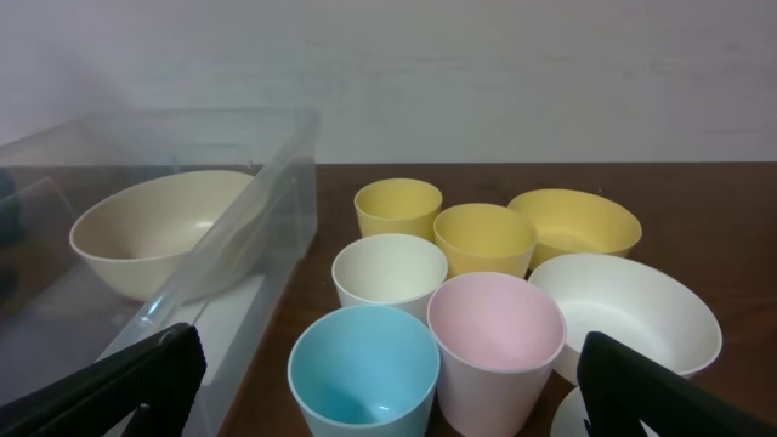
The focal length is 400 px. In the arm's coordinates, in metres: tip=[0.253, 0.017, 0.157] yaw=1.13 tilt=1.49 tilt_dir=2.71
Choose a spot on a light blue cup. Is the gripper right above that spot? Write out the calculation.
Light blue cup: pixel (363, 372)
Spot straight below the gripper: below the image
Gap right in the image ≈ -0.026 m
Gap up in the image ≈ 0.105 m
Image right, in the arm's axes = (cos(yaw), sin(yaw)) = (cos(1.13), sin(1.13)) = (0.427, 0.904)
Image up, in the arm's axes = (-sin(yaw), cos(yaw)) = (-0.904, 0.427)
Move = gap right × image right + gap up × image up = -0.026 × (0.427, 0.904) + 0.105 × (-0.904, 0.427) = (-0.106, 0.021) m
New position = tip + move = (0.253, 0.017) + (-0.106, 0.021) = (0.147, 0.038) m
Length of the move = √((-0.106)² + 0.021²) = 0.108 m
Lined up (within 0.02 m)? 0.108 ≥ 0.02, so no
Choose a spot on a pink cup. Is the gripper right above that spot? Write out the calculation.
Pink cup: pixel (497, 340)
Spot straight below the gripper: below the image
Gap right in the image ≈ 0.062 m
Gap up in the image ≈ 0.124 m
Image right, in the arm's axes = (cos(yaw), sin(yaw)) = (cos(1.13), sin(1.13)) = (0.427, 0.904)
Image up, in the arm's axes = (-sin(yaw), cos(yaw)) = (-0.904, 0.427)
Move = gap right × image right + gap up × image up = 0.062 × (0.427, 0.904) + 0.124 × (-0.904, 0.427) = (-0.086, 0.109) m
New position = tip + move = (0.253, 0.017) + (-0.086, 0.109) = (0.167, 0.126) m
Length of the move = √((-0.086)² + 0.109²) = 0.139 m
Lined up (within 0.02 m)? 0.139 ≥ 0.02, so no
